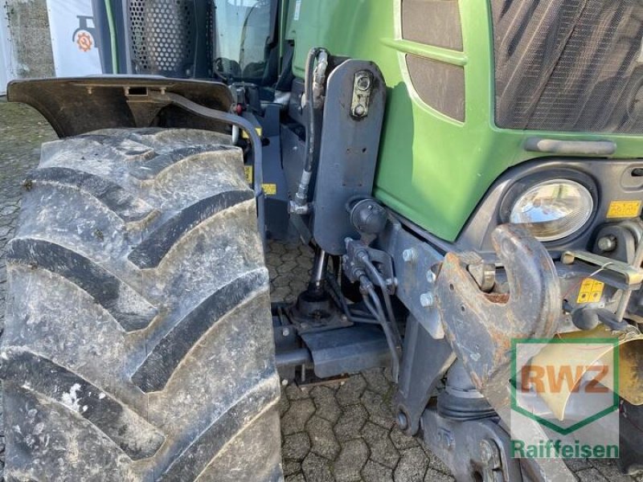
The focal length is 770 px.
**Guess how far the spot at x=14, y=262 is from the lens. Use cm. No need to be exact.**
140 cm

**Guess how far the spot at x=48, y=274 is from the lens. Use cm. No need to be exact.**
138 cm

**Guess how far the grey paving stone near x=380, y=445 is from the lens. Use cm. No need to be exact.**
216 cm

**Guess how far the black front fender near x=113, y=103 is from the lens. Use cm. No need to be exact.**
183 cm

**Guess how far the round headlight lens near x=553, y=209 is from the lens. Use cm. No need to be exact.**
151 cm

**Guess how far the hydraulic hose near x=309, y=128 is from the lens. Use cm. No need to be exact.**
180 cm

